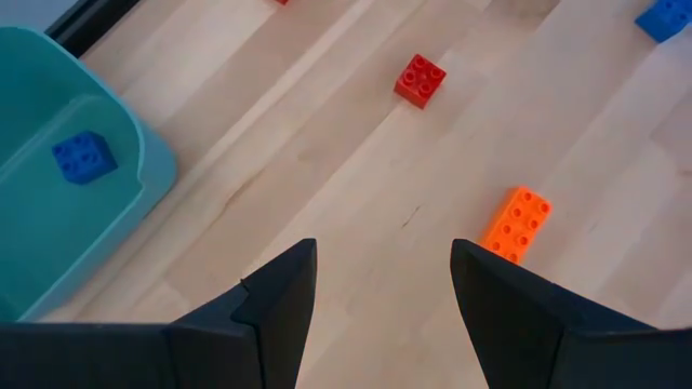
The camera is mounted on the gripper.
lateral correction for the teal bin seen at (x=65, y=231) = left
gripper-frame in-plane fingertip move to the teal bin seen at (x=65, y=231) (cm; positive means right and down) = [-24.9, 7.0]
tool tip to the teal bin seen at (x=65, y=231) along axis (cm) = 16.6
